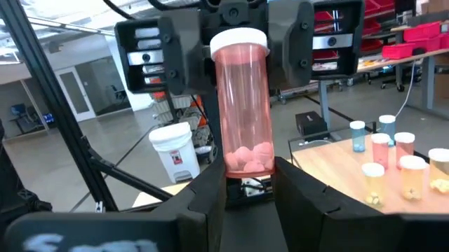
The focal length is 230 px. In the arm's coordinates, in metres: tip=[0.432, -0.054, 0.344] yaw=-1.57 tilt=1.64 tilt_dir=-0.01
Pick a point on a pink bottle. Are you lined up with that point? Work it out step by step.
Pink bottle: at (243, 105)
Spot straight below the gripper: (247, 165)
Gap right in the picture ≈ 0.005 m
Gap up in the picture ≈ 0.003 m
Picture right, in the arm's axes = (cos(yaw), sin(yaw)) = (cos(-1.57), sin(-1.57)) = (0.001, -1.000)
Picture up, in the arm's axes = (-sin(yaw), cos(yaw)) = (1.000, 0.001)
Move = gap right · picture right + gap up · picture up = 0.005 · (0.001, -1.000) + 0.003 · (1.000, 0.001) = (0.003, -0.005) m
Goal = tip + move = (0.432, -0.054) + (0.003, -0.005) = (0.435, -0.059) m
Length of the move = √(0.003² + (-0.005)²) = 0.006 m
Lined up (within 0.02 m)? 0.006 < 0.02, so yes
